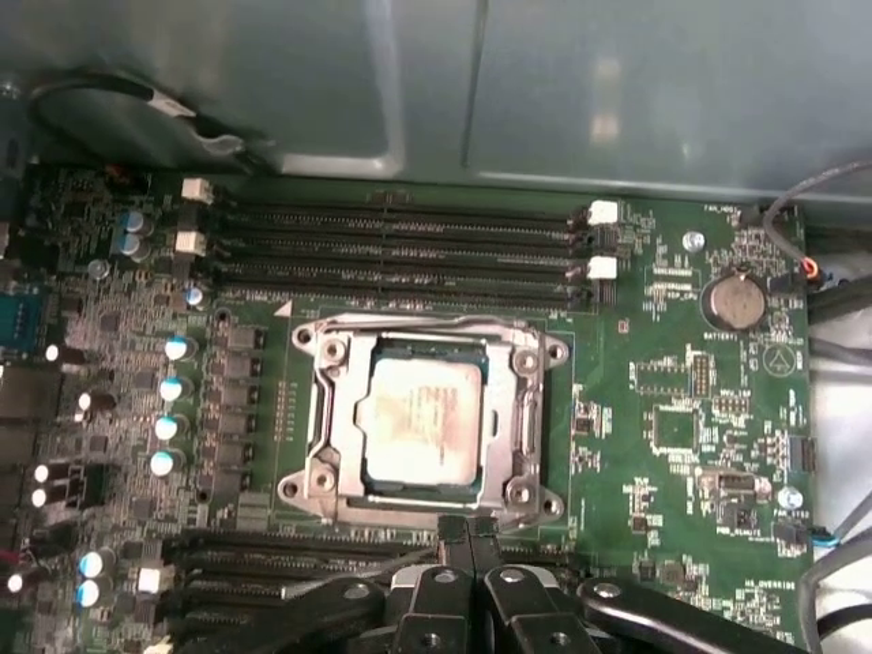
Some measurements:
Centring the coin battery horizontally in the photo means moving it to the left.
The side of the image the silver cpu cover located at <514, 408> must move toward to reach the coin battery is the right.
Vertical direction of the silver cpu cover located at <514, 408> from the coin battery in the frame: down
